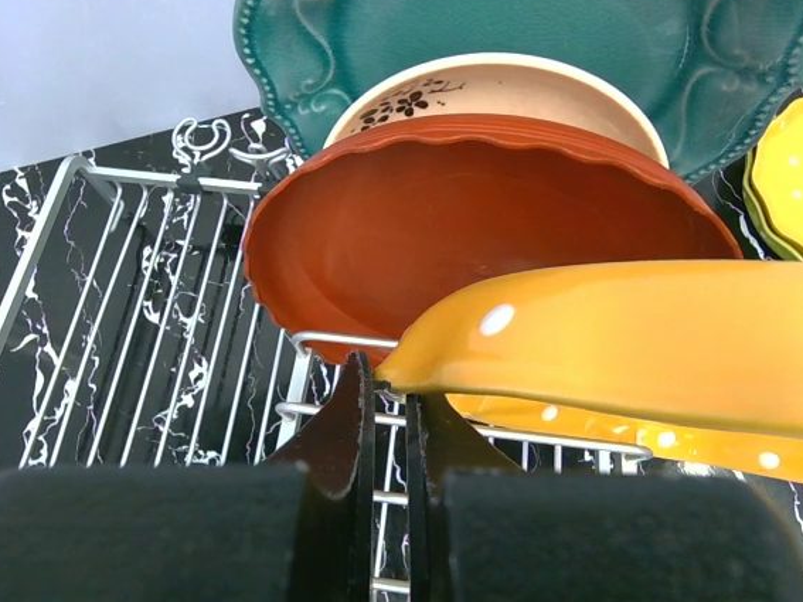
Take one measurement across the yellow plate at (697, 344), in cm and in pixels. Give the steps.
True span ≈ 2.3 cm
Edge pixels: (616, 412), (633, 263)
Apparent span = √((633 - 616)² + (412 - 263)²) = 150 px
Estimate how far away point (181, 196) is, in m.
0.52
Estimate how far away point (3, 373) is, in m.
0.46
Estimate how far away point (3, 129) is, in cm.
49.0
